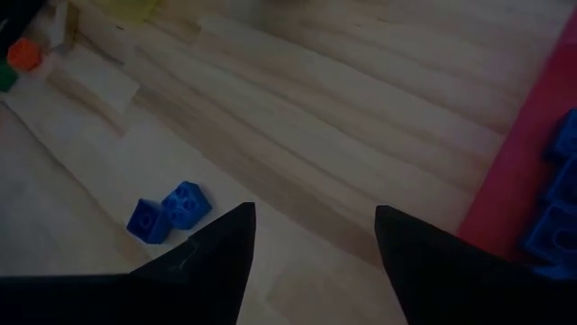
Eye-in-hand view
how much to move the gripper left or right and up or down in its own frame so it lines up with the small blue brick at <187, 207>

0.104 m left, 0.073 m down

